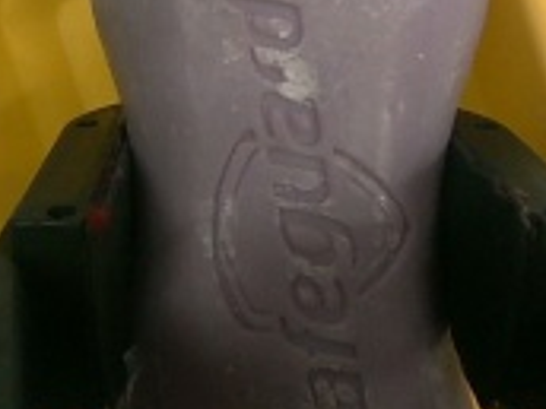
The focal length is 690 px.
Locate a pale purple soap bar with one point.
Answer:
[290,175]

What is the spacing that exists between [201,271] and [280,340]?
1.1 cm

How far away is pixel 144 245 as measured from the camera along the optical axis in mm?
81

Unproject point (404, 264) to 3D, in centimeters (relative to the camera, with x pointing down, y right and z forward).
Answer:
(0.6, 1.4, 7.7)

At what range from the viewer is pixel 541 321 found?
0.07 m

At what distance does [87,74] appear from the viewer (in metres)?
0.12

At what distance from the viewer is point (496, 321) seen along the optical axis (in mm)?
77

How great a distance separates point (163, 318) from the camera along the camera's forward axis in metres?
0.08

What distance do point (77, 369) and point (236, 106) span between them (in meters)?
0.03

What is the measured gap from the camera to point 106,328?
74 millimetres

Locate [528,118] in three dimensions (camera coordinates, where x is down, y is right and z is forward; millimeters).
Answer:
(-12, 36, 99)

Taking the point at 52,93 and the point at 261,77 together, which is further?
the point at 52,93

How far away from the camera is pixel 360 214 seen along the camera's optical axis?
0.07 metres

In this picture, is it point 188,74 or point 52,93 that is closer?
point 188,74

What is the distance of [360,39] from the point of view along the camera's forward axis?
71 millimetres

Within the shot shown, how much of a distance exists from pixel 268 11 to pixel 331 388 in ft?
0.13
